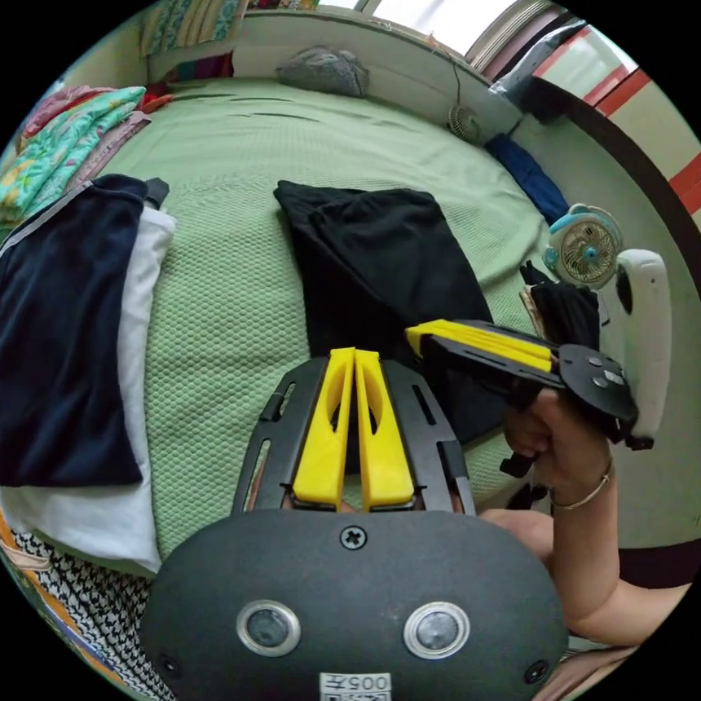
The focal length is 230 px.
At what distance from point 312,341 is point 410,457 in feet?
0.594

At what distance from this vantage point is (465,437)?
24.7cm

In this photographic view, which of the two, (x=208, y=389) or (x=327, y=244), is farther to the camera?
(x=327, y=244)

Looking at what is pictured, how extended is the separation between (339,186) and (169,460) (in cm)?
44.6

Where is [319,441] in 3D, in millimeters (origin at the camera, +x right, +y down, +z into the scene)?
(-11, 32, 75)

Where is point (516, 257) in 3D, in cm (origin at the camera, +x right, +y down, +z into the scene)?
(37.6, -21.8, 41.7)

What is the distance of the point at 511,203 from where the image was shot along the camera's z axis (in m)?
0.640

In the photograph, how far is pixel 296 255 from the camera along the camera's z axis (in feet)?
0.852

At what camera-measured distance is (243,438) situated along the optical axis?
196 millimetres

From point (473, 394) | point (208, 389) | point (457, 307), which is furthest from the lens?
point (457, 307)

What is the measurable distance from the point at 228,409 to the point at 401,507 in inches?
7.55

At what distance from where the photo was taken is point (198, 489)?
16.6cm

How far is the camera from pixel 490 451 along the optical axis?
0.869ft

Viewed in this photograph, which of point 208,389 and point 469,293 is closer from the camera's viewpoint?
point 208,389

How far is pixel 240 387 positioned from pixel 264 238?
0.178 metres

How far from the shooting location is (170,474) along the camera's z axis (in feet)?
0.526

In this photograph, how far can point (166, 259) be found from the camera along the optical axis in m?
0.205

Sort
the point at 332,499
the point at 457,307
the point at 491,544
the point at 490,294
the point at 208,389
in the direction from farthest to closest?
1. the point at 490,294
2. the point at 457,307
3. the point at 208,389
4. the point at 332,499
5. the point at 491,544

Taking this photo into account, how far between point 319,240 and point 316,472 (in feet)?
0.828

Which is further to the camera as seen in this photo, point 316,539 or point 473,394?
point 473,394

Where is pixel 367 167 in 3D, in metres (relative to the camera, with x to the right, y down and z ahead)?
(0.031, -0.378, 0.387)

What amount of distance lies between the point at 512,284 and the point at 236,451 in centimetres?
55.2

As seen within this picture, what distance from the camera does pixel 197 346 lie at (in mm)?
197
